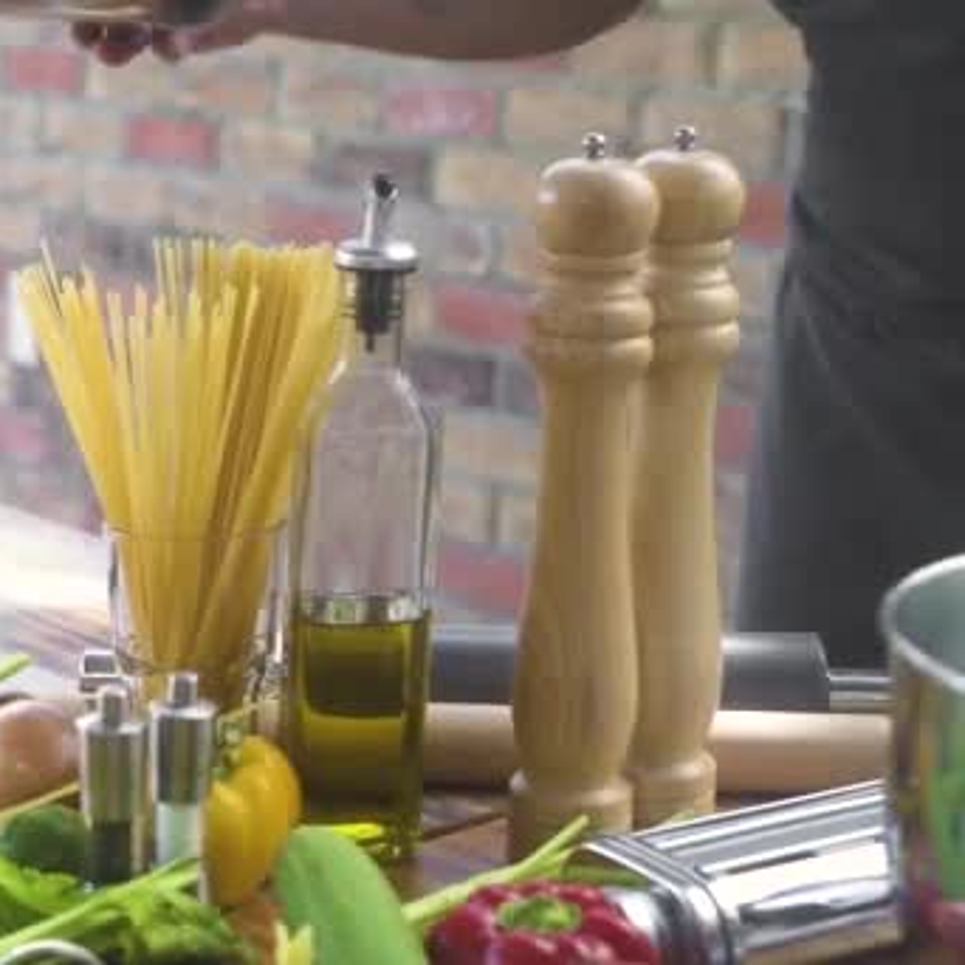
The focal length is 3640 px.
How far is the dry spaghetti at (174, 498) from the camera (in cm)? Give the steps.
Opposite edges: (217, 239), (217, 699)
True span ≈ 20.4 cm
Apparent span = 699 − 239 = 460 px
Distance from the camera = focal length × true span / apparent span = 3640 × 20.4 / 460 = 161.4 cm
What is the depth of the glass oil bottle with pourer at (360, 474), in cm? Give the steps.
Opposite edges: (377, 174), (351, 822)
True span ≈ 28.5 cm
Apparent span = √((377 − 351)² + (822 − 174)²) = 649 px
Distance from the camera = focal length × true span / apparent span = 3640 × 28.5 / 649 = 159.8 cm
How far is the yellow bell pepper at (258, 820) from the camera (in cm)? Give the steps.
Opposite edges: (284, 753), (210, 896)
True span ≈ 6.8 cm
Apparent span = √((284 − 210)² + (896 − 753)²) = 161 px
Distance from the camera = focal length × true span / apparent span = 3640 × 6.8 / 161 = 153.7 cm
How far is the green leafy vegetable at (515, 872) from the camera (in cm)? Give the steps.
Opposite edges: (406, 920), (587, 828)
True span ≈ 8.3 cm
Apparent span = √((587 − 406)² + (920 − 828)²) = 203 px
Distance from the camera = focal length × true span / apparent span = 3640 × 8.3 / 203 = 148.8 cm
